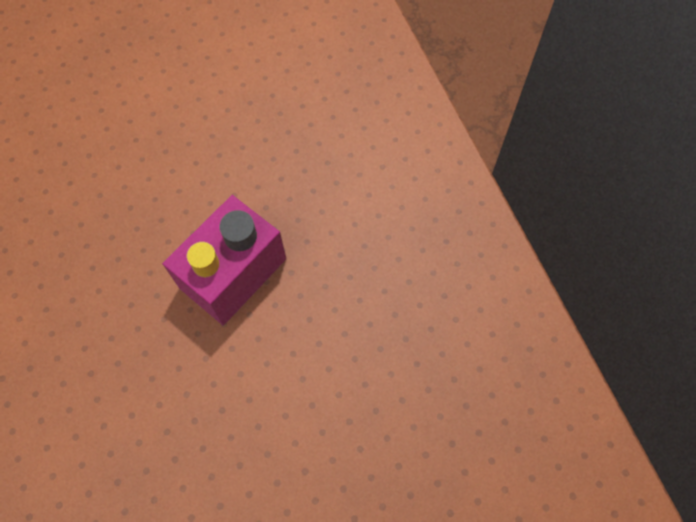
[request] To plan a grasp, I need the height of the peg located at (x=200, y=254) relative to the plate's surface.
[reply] 1.5 cm.
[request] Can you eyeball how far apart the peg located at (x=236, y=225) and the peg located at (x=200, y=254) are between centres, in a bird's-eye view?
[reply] 2.7 cm.
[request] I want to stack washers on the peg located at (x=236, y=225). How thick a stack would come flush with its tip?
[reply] 1.5 cm.
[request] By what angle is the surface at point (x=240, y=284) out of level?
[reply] 90 degrees.
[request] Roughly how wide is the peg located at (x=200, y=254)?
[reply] 1.6 cm.
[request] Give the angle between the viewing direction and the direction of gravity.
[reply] 23 degrees.
